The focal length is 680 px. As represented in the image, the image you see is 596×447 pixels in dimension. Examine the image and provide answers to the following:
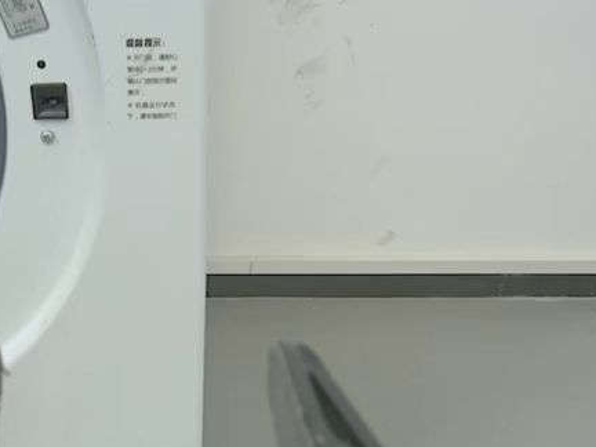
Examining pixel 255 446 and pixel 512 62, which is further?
pixel 512 62

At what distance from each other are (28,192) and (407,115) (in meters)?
0.72

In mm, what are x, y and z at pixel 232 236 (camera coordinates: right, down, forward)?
(-105, 20, 1111)

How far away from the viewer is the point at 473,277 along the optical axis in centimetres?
118.9

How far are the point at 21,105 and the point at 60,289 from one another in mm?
129

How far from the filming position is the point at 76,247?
1.494 ft

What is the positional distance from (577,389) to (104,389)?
28.85 inches

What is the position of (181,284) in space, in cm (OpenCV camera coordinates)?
(-7.9, 4.1, 46.3)

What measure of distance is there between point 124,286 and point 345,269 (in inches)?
28.02

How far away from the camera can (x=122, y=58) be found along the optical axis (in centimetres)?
39.6

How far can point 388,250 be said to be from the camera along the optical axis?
114.8 cm

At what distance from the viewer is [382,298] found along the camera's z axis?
3.908ft

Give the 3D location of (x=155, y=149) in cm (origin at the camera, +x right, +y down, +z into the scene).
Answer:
(-8.7, -4.6, 42.1)

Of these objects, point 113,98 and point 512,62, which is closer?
point 113,98

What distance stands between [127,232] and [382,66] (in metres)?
0.67

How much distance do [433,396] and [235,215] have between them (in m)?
0.40

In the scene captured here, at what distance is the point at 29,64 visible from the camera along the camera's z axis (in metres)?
0.41

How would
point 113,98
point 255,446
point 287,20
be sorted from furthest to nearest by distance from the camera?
point 287,20 > point 255,446 > point 113,98

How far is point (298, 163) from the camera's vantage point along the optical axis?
3.538 ft

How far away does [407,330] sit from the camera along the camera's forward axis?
1.11 meters

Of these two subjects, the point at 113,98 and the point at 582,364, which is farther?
the point at 582,364

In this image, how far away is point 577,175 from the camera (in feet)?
3.77

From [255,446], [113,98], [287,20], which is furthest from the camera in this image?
[287,20]
